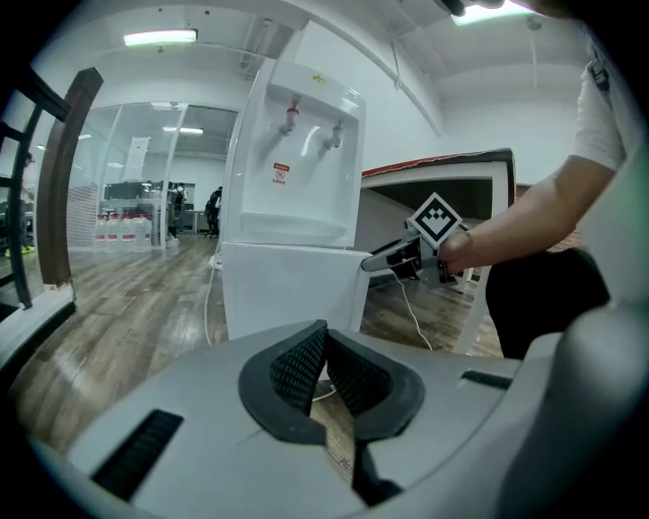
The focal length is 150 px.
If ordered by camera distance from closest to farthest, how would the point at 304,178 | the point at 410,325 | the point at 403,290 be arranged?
1. the point at 304,178
2. the point at 410,325
3. the point at 403,290

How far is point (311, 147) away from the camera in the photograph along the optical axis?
31.0 centimetres

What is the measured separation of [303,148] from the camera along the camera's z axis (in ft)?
0.993

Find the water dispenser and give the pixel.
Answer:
(304, 219)

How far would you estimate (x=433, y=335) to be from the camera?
613 millimetres

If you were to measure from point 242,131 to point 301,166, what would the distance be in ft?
0.467

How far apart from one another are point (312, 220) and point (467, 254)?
0.303 metres

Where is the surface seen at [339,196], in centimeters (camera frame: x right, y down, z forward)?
(3.5, -15.3, 36.7)

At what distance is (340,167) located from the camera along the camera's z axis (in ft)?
1.157

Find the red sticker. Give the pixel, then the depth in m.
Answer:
(278,174), 0.291 m

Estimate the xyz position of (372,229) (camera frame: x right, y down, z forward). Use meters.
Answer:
(0.336, -0.195, 1.043)

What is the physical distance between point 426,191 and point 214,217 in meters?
4.090

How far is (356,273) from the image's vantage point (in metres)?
0.298

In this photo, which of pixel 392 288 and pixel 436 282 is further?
pixel 392 288

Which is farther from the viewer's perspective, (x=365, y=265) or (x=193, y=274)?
(x=193, y=274)

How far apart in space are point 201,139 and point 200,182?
4.251 feet

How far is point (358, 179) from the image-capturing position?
36.1 centimetres

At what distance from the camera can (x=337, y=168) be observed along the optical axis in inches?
13.85

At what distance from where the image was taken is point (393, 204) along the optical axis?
43.22 inches
